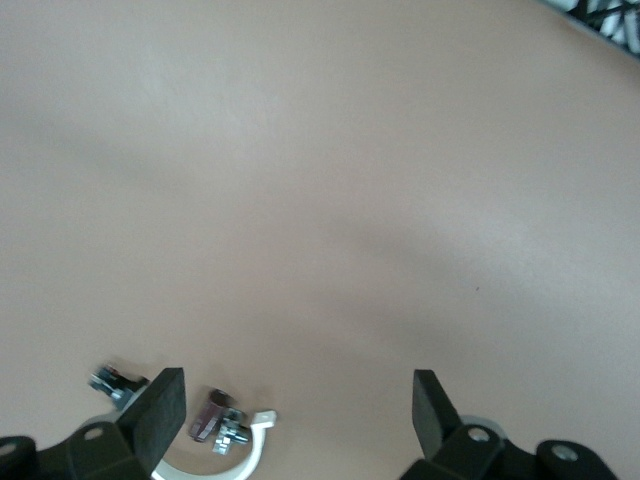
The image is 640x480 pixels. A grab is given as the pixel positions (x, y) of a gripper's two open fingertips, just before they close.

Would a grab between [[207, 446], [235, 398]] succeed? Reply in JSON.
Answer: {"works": true}

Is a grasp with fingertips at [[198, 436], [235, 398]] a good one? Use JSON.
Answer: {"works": true}

